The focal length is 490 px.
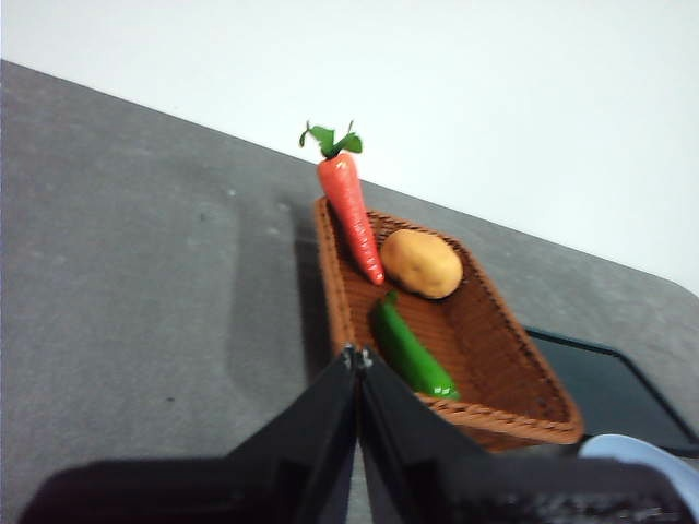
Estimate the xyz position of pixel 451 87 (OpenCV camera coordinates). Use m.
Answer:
(0.143, -0.267, 0.759)

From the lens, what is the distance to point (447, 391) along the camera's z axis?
1.190 feet

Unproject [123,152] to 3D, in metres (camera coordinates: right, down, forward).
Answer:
(-0.259, -0.123, 0.553)

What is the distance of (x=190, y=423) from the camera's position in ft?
0.987

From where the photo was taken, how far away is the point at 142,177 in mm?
524

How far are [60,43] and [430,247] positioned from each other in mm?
535

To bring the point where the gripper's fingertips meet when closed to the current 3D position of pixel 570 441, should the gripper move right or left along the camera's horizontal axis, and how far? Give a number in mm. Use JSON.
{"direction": "right", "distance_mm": 147}

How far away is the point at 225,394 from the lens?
12.97 inches

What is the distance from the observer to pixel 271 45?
0.678m

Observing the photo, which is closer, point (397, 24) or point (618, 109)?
point (397, 24)

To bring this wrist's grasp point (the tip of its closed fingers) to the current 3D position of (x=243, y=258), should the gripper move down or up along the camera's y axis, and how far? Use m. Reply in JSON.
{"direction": "up", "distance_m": 0.031}

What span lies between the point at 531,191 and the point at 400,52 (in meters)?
0.352

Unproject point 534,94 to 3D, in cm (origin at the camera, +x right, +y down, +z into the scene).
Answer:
(27.9, -26.7, 78.9)

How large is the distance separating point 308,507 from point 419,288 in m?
0.447

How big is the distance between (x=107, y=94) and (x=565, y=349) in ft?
2.218

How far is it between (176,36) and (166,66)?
0.041 metres

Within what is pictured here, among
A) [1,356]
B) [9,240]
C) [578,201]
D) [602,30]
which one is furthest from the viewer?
[578,201]

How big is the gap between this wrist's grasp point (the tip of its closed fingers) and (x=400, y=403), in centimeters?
3.6

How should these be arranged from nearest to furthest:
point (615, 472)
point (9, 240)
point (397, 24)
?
1. point (615, 472)
2. point (9, 240)
3. point (397, 24)

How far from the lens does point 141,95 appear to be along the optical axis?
2.239 feet

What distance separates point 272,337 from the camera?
395 mm

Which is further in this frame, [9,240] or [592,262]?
[592,262]

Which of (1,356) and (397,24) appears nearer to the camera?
(1,356)

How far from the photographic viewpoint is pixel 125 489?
0.053m

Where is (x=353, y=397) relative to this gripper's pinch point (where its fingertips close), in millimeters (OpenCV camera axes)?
(-1, 4, -20)

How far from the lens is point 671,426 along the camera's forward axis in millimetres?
547

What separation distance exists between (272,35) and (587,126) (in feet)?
1.742
